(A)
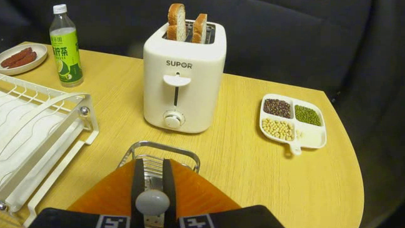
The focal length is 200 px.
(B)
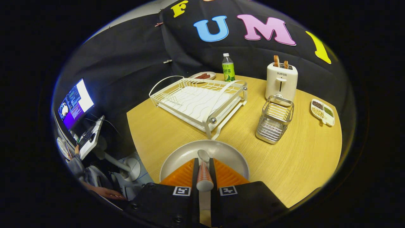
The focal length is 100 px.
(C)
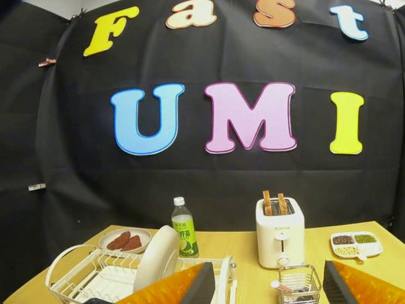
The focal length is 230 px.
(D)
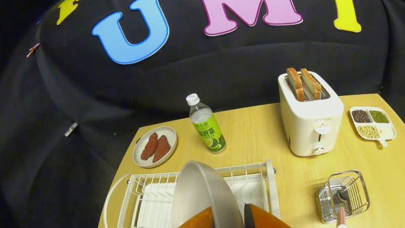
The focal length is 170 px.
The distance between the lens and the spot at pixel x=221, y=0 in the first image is 0.50 m.
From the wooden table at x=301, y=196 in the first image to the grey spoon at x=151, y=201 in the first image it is 0.29 m.
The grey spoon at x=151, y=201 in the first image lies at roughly 0.09 m from the camera.
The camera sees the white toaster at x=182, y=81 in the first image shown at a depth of 0.27 m.
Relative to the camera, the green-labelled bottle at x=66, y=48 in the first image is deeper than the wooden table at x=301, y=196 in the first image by 0.05 m.
